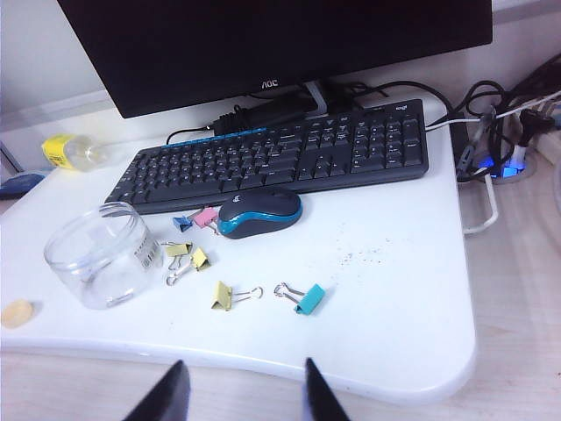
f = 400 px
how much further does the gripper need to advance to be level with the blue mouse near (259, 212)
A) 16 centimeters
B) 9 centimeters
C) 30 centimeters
C)
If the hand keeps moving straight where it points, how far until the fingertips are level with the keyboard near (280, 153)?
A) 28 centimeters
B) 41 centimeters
B)
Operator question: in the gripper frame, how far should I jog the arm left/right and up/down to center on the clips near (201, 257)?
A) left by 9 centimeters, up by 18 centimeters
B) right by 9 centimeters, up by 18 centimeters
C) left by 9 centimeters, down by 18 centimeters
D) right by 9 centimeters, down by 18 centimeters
C)
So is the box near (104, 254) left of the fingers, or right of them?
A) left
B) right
A)
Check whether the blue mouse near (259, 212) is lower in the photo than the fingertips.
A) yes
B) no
B)
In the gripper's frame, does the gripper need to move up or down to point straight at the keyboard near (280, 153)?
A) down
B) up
A)
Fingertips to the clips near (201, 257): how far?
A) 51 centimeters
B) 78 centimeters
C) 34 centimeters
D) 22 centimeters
C)
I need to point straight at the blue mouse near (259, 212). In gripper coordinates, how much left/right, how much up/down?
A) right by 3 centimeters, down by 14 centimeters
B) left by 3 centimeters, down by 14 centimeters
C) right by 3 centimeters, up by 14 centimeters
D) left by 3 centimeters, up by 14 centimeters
B)
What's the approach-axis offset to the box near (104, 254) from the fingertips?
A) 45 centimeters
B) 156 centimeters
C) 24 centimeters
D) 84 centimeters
C)
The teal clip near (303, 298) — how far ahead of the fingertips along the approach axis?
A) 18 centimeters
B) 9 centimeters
A)
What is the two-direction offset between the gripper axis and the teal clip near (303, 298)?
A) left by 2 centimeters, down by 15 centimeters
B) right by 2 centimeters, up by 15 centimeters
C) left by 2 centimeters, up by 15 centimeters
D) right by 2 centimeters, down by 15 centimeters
D)
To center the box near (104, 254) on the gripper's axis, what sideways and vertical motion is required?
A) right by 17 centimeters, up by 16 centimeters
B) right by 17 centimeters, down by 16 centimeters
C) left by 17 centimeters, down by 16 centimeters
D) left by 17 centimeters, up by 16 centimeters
C)
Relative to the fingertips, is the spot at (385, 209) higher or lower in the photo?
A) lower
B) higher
B)
